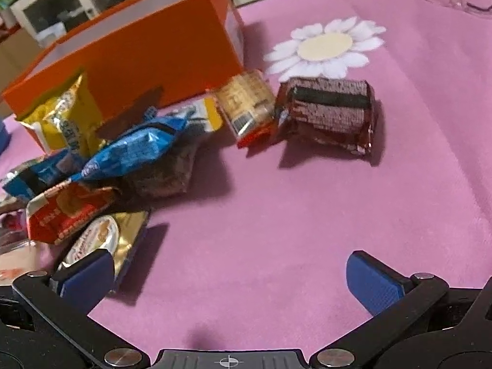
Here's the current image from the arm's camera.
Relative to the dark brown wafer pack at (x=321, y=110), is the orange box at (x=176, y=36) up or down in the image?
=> up
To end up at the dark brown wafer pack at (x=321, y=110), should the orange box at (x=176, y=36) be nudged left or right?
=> right
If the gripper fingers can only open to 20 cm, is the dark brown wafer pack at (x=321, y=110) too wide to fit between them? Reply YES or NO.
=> NO
